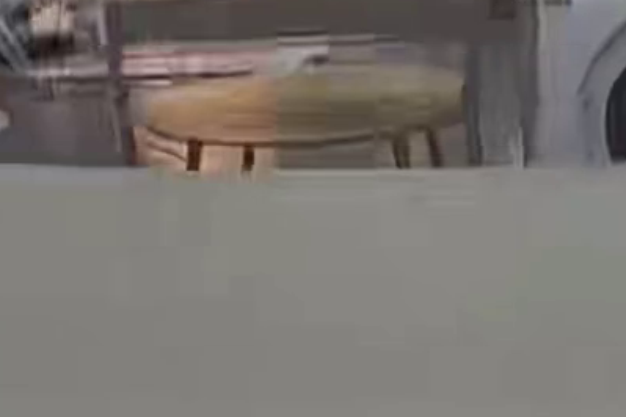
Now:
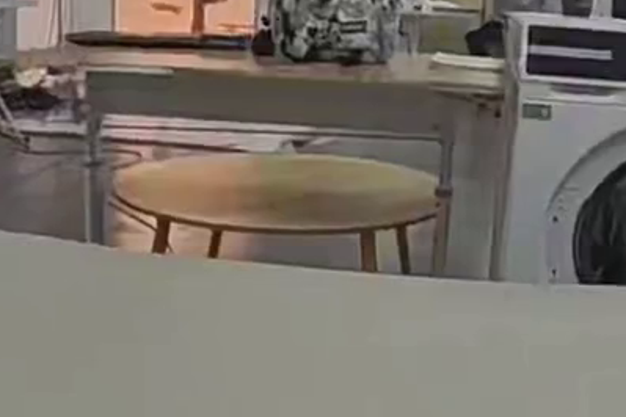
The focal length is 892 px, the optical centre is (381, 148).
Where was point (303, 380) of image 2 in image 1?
[352, 274]
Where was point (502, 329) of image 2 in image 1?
[546, 210]
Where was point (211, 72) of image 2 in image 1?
out of view
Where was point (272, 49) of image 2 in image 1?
out of view
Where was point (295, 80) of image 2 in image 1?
out of view
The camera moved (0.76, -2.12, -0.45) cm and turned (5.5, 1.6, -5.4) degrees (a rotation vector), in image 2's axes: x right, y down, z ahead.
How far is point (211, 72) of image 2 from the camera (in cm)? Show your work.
Match in image 1: out of view, so can't triangulate
Depth by eye: about 160.6 cm
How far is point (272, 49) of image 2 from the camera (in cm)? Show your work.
Match in image 1: out of view, so can't triangulate
Depth by eye: about 180.2 cm
